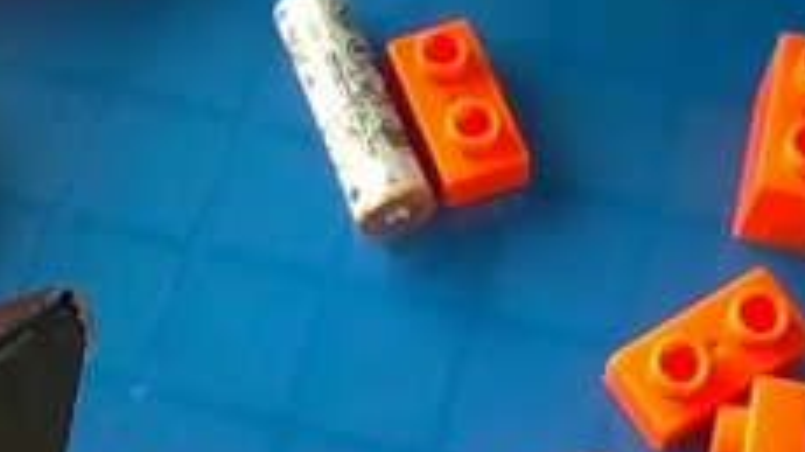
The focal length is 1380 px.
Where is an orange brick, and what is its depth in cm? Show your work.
Pixel: (684, 369)
Edges: (624, 411), (790, 300)
Size in the image = √((790 − 624)² + (411 − 300)²) = 200 px
Actual size ≈ 3.0 cm
Distance = focal length × actual size ÷ size in the image = 1380 × 3.0 ÷ 200 = 20.7 cm
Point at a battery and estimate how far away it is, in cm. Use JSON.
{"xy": [362, 131], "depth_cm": 21.8}
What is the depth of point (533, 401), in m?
0.211
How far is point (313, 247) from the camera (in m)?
0.224
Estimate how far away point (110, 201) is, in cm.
22.8
